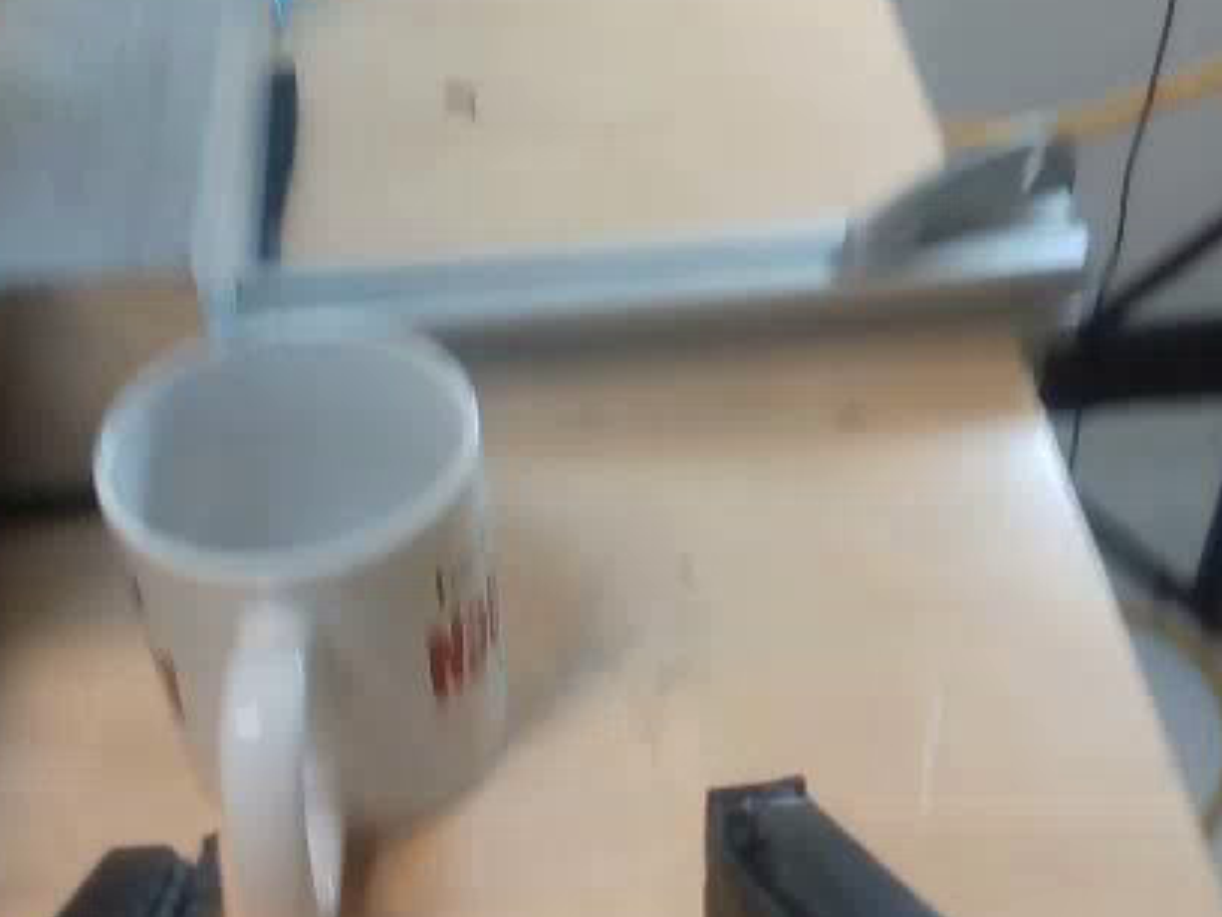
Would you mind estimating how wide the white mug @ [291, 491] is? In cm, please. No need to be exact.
approx. 7 centimetres

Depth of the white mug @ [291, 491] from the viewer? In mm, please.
approx. 426 millimetres

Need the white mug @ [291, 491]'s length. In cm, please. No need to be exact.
approx. 11 centimetres

